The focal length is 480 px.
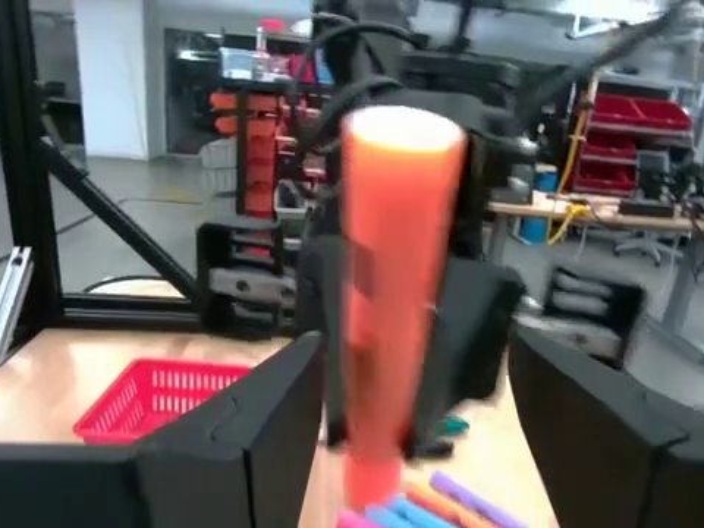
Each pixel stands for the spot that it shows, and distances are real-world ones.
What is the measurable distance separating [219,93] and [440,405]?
9.227 ft

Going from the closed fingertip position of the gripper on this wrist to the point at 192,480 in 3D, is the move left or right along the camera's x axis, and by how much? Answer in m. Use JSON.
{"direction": "left", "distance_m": 0.030}

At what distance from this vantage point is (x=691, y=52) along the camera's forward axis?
462.3cm

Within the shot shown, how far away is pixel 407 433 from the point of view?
13.0 cm

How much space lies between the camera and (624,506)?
0.211ft

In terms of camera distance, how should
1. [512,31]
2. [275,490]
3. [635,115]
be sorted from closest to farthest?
[275,490] < [635,115] < [512,31]

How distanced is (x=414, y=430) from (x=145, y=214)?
14.141ft

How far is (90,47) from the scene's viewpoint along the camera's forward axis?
4.971 m

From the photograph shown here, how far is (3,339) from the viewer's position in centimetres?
53.3

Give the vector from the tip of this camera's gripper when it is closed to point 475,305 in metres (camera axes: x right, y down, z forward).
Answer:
(0.028, -0.005, 0.054)

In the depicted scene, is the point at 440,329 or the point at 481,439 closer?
the point at 440,329

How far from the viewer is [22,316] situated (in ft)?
1.921

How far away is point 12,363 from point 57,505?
0.616 m

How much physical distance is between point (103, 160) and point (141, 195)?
135.9cm

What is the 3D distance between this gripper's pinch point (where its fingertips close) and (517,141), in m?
0.118

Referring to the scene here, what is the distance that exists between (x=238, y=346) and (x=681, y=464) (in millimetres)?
588

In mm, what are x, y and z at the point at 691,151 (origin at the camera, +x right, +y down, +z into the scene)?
(3340, -1104, 4509)

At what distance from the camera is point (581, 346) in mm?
191

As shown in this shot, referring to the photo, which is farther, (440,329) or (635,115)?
(635,115)

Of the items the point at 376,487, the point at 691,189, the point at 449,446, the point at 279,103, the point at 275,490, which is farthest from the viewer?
the point at 691,189

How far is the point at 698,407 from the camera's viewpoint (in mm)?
2099

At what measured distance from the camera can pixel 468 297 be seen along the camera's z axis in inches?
6.49

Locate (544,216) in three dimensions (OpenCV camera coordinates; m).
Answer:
(0.926, -0.228, 2.238)

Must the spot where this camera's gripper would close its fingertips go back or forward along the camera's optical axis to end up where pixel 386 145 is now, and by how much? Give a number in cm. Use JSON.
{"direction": "back", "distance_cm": 2.6}

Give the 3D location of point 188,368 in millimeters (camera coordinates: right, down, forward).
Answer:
(-156, 100, 459)

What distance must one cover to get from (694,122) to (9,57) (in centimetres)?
581.7

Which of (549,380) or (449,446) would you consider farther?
(449,446)
